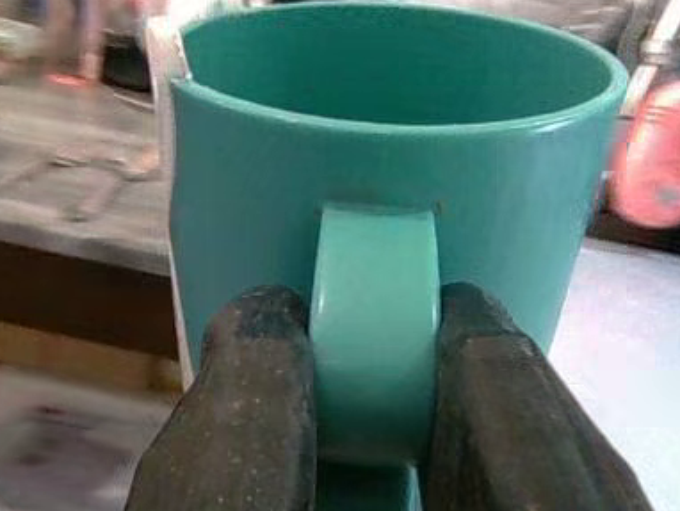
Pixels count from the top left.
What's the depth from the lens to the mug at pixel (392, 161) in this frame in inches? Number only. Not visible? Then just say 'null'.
3.6
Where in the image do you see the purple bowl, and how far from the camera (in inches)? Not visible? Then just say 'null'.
null
